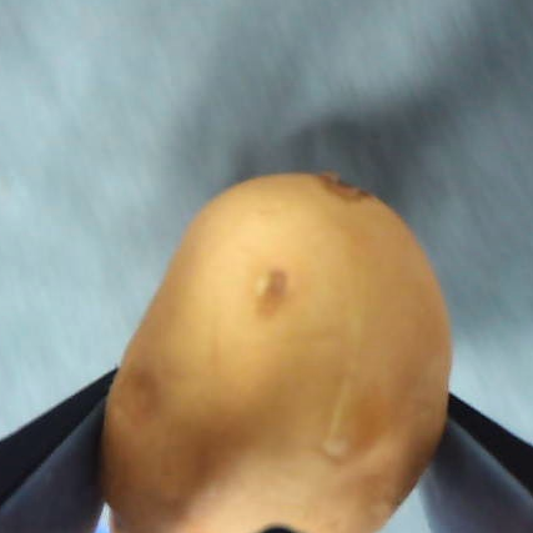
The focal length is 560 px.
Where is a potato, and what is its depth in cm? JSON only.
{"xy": [278, 393], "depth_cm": 7.7}
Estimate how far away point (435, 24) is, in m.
0.117
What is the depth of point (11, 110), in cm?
13.5
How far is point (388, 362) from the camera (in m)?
0.081
